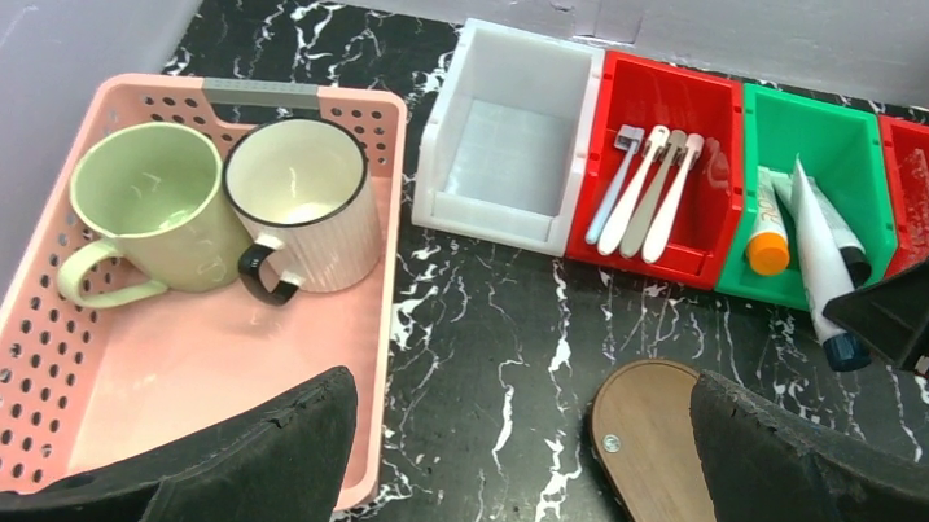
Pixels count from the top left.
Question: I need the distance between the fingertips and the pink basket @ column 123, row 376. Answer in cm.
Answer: 35.1 centimetres

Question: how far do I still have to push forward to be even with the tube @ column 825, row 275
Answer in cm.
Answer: 19.5 centimetres

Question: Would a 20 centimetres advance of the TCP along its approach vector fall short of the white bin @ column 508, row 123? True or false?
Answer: True

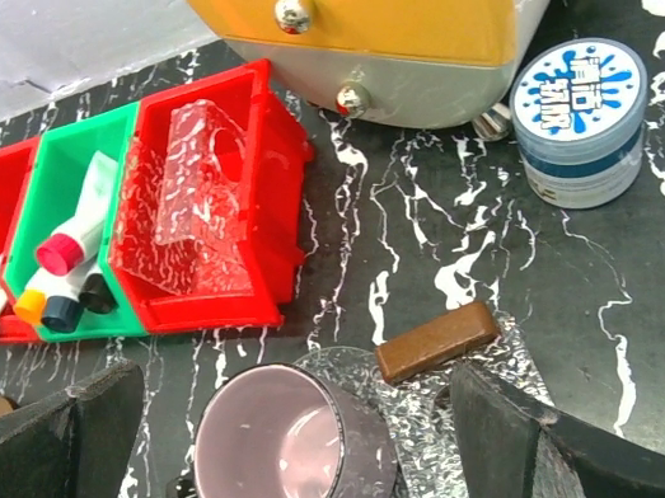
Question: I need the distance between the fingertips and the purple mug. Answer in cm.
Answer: 21.7 centimetres

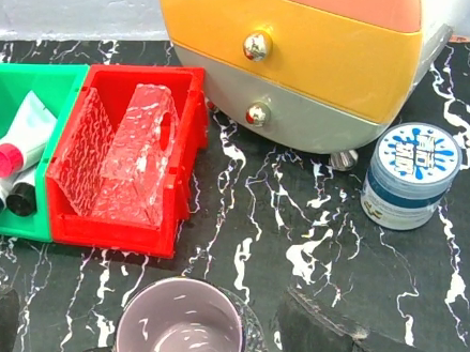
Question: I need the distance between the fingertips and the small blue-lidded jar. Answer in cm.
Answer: 30.5 centimetres

